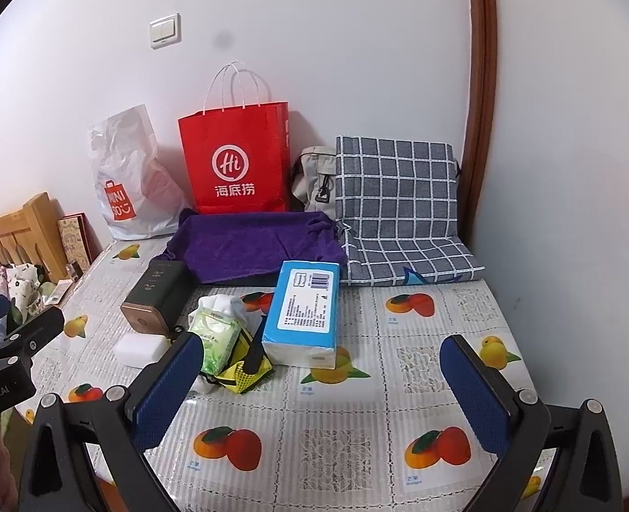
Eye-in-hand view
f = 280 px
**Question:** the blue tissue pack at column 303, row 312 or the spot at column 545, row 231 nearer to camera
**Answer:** the blue tissue pack at column 303, row 312

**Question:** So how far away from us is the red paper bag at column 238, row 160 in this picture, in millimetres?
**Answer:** approx. 566 mm

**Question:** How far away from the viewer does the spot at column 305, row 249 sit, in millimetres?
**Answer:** approx. 558 mm

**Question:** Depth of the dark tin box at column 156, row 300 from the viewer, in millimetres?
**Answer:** approx. 368 mm

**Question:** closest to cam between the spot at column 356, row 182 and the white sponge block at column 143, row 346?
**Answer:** the white sponge block at column 143, row 346

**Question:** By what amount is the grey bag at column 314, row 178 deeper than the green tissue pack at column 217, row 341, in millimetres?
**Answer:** approx. 297 mm

